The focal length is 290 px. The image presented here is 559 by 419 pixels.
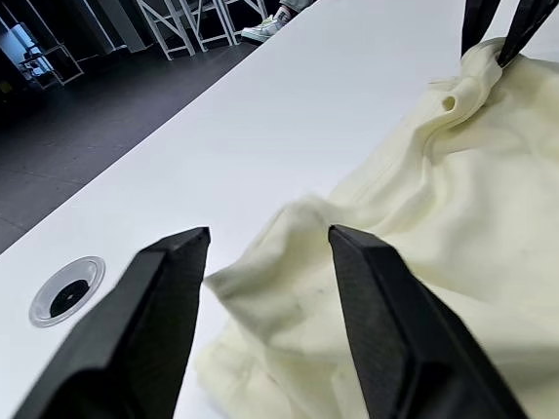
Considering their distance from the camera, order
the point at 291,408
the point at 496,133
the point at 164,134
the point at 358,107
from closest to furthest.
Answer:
the point at 291,408
the point at 496,133
the point at 358,107
the point at 164,134

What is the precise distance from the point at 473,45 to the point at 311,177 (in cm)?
16.3

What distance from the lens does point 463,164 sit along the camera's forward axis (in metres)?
0.200

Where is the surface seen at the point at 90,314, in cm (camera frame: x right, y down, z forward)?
(-3.8, 2.1, 5.9)

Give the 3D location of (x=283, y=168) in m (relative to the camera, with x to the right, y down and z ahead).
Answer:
(0.004, -0.041, 0.297)

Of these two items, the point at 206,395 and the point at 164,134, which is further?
the point at 164,134

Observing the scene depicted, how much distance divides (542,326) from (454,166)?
118 millimetres

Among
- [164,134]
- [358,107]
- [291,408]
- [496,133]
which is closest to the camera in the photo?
[291,408]

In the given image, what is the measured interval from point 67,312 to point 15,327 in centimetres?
5.5

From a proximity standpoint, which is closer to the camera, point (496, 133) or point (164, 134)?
point (496, 133)

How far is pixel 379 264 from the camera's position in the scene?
66 mm

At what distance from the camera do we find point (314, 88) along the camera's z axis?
421 millimetres

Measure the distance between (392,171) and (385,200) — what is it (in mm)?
29

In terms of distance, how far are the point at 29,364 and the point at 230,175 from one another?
225mm

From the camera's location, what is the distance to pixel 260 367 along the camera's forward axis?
0.465 ft

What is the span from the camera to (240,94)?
1.629ft

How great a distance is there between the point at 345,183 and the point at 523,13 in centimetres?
15.7

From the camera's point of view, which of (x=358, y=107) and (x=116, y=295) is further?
(x=358, y=107)

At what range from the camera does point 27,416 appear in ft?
0.142

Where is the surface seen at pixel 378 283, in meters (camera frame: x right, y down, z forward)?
(0.021, 0.016, 0.062)

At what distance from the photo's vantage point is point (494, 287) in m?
0.136

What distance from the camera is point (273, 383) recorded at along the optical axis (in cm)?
13.6

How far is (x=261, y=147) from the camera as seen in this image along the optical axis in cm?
34.6
